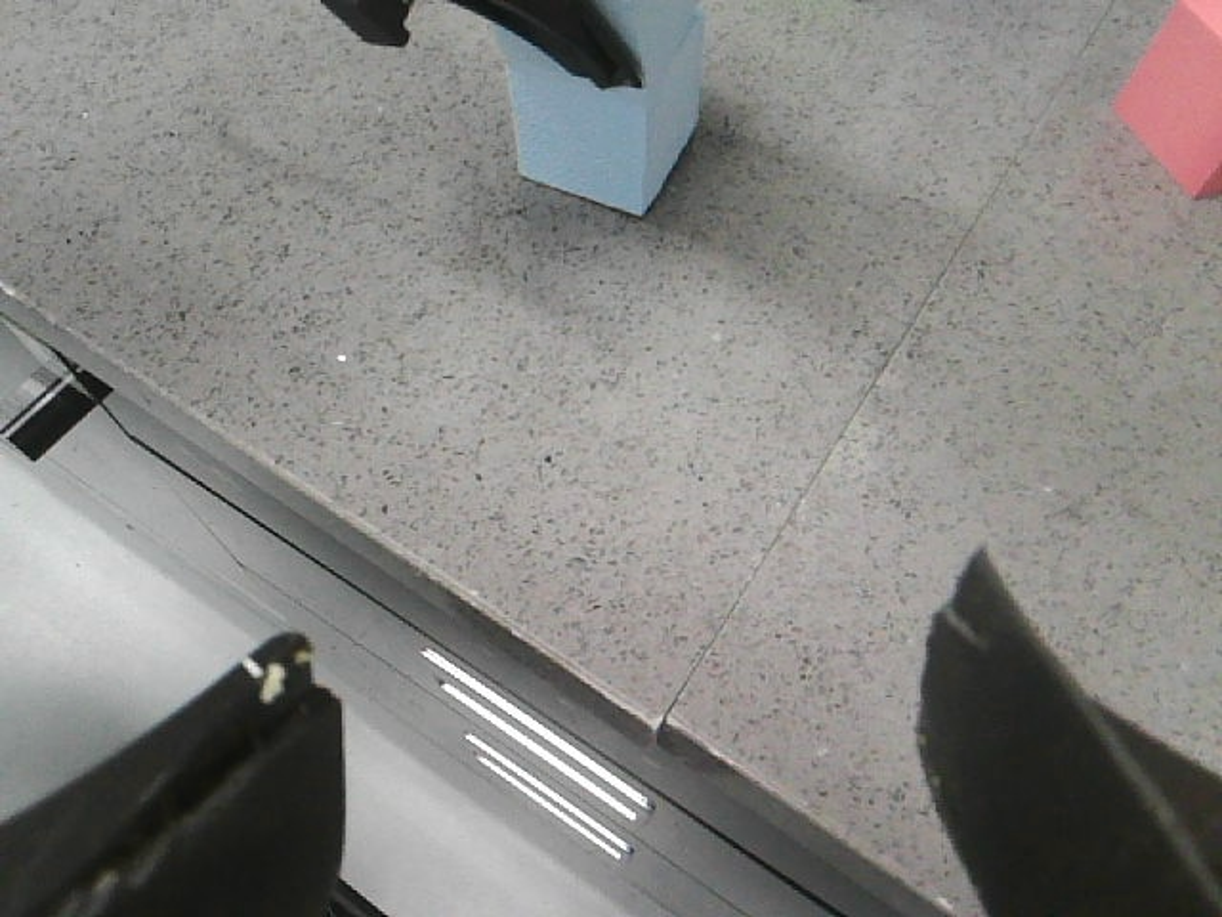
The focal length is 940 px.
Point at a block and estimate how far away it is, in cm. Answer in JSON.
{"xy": [600, 144], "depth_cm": 37.3}
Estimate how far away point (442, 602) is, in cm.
34.2
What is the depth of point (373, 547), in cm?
33.7
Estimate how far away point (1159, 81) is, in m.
0.41
